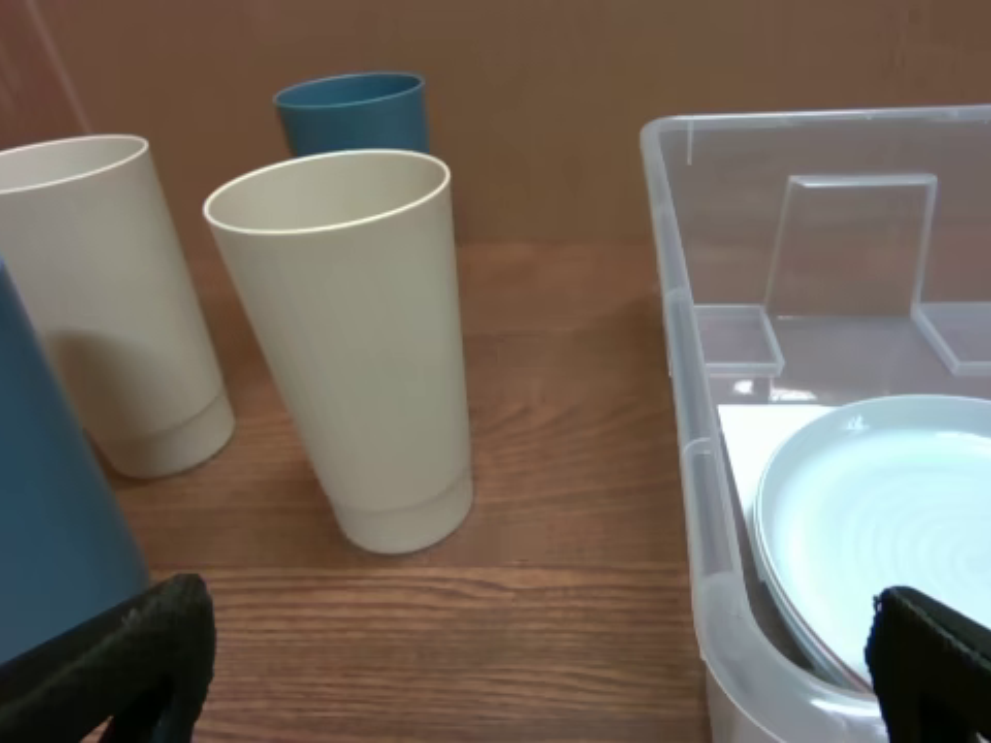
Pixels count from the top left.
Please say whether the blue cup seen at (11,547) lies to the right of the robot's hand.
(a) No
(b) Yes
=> (a)
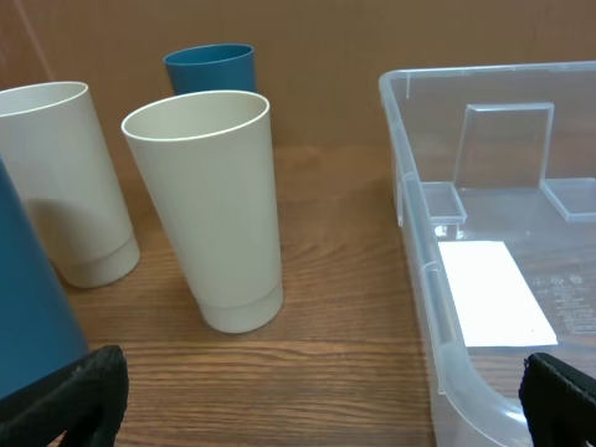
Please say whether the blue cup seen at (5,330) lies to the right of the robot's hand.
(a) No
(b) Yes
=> (a)
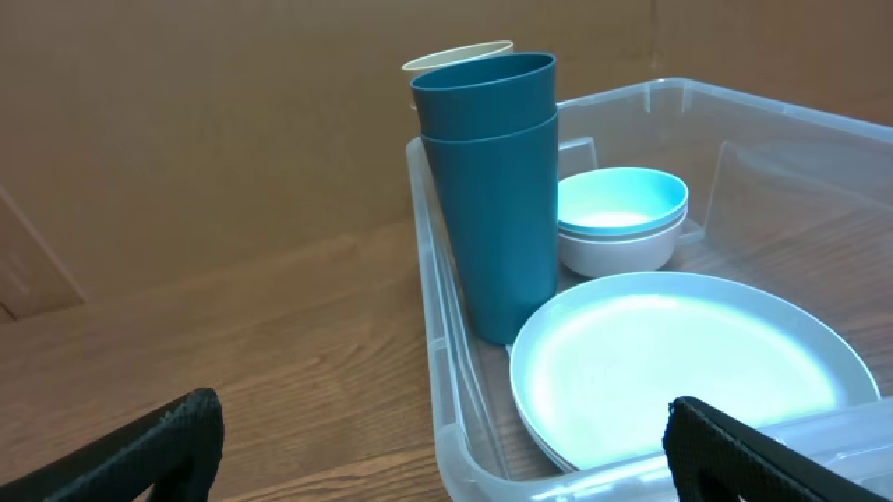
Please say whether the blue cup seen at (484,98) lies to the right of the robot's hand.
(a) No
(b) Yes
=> (b)
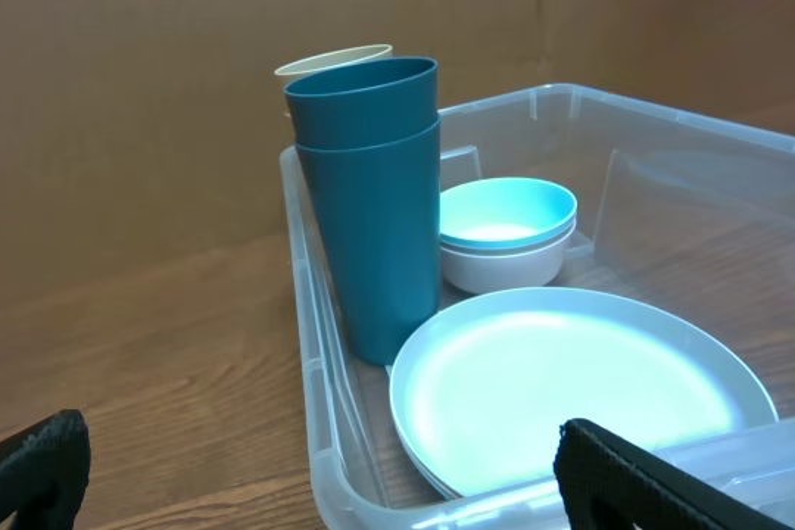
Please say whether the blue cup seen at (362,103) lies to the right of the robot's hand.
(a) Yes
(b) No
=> (a)
